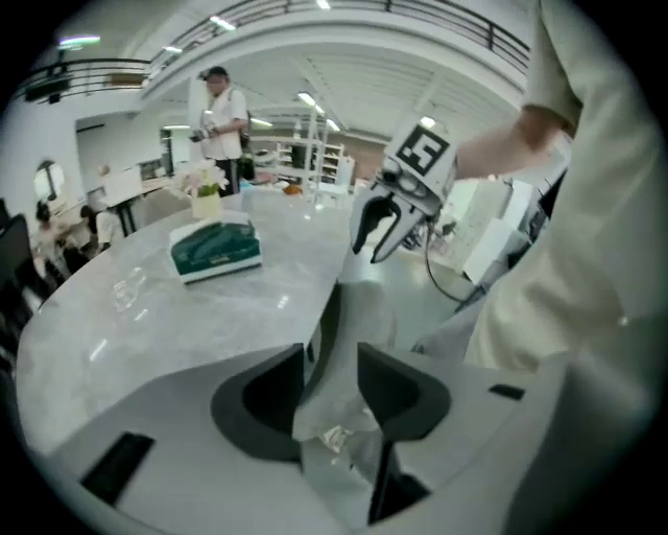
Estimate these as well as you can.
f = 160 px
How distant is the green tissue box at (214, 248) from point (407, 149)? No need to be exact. Looks like 0.34 m.
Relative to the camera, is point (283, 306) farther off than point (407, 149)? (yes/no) Yes
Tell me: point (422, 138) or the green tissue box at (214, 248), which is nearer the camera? Point (422, 138) sits closer.
